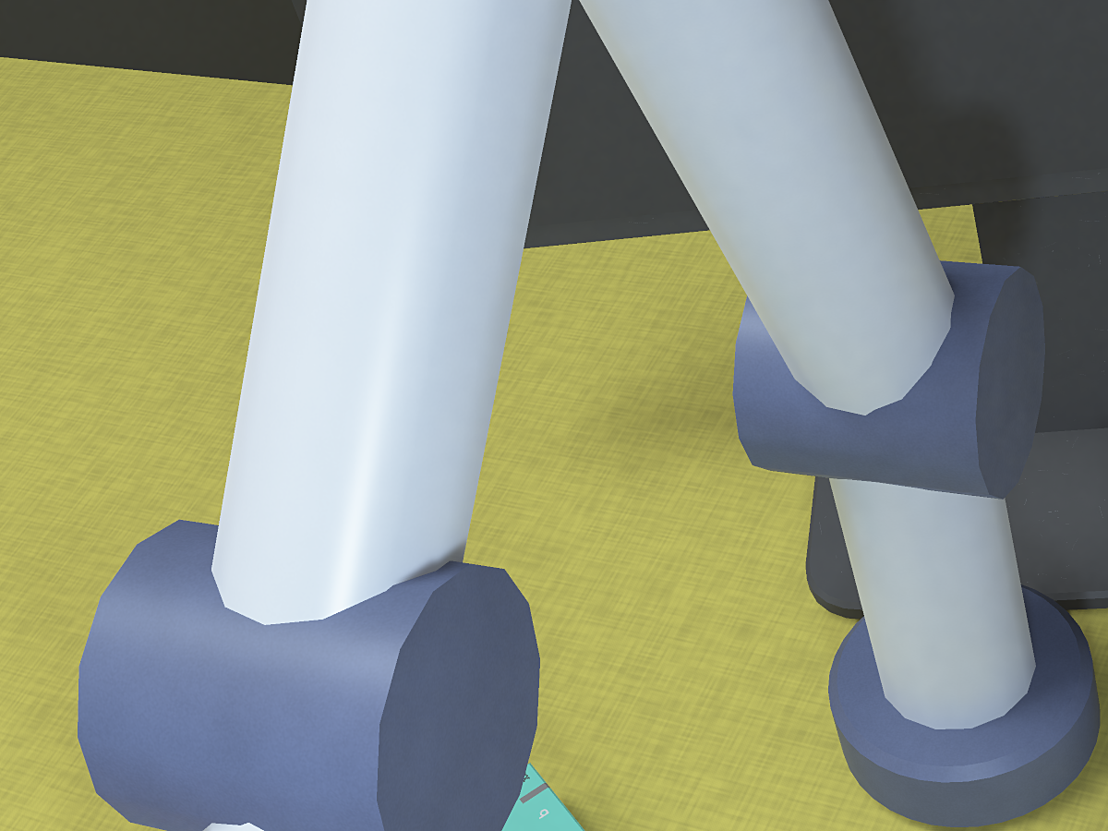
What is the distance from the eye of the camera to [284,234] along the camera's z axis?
0.50 metres

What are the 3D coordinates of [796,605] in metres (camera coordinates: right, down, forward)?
(0.098, 0.077, 0.939)

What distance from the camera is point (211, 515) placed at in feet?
3.51

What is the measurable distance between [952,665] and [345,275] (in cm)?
38.4

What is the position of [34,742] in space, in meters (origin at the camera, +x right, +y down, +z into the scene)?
(-0.223, 0.141, 0.995)

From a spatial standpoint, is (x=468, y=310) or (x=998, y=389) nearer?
(x=468, y=310)

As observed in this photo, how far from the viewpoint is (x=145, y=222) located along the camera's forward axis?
125.8 cm

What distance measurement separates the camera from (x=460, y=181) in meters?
0.48

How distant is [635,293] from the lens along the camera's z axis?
3.633ft

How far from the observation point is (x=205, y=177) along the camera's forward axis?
1.27m

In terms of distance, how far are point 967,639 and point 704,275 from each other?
0.35 m

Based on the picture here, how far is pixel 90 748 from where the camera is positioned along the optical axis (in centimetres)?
52.5

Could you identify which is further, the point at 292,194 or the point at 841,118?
the point at 841,118

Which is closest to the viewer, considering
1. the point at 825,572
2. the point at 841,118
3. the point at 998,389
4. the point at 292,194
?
the point at 292,194

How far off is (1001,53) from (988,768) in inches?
9.95

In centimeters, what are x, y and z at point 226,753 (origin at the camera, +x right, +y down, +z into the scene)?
(-7.2, 7.4, 50.6)

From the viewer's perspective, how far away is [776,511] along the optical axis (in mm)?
979

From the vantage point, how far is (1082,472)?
3.073ft

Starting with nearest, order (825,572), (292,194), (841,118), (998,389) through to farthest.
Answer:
(292,194) → (841,118) → (998,389) → (825,572)

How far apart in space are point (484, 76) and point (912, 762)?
1.377 feet

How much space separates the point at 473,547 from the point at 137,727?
1.633 feet

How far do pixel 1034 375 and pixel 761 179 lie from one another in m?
0.18
